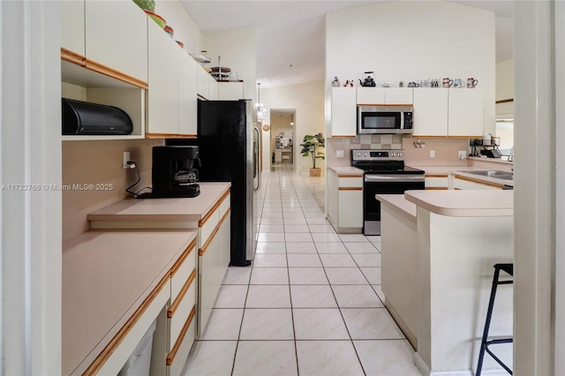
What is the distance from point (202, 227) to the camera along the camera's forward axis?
6.48 ft

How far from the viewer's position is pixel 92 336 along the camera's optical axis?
0.84m

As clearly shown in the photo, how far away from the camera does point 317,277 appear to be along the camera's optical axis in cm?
311

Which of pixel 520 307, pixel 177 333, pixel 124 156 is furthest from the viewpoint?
pixel 124 156

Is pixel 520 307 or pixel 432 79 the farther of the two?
pixel 432 79

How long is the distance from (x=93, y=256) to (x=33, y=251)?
1.07m

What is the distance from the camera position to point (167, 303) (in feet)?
4.57

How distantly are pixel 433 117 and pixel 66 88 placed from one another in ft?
14.9

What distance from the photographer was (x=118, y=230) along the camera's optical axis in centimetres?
182

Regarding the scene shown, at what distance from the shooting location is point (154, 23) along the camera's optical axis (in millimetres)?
1930

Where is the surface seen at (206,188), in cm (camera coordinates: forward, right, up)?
(287, -65, 0)

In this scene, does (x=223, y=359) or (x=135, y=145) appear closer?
(x=223, y=359)

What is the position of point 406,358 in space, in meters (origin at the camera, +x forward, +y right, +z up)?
(1.93, 0.71, -0.98)

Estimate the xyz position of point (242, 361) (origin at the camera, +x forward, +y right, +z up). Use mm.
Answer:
(1913, -229, -988)

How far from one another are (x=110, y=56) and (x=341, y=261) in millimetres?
2842

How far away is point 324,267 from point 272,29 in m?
4.12

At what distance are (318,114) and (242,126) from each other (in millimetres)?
9086

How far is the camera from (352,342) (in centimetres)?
208

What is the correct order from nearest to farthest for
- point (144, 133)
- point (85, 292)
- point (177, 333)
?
point (85, 292), point (177, 333), point (144, 133)

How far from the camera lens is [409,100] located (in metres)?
4.78

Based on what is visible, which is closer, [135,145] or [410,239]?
[410,239]

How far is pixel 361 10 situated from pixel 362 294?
168 inches

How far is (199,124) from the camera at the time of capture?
10.7 feet
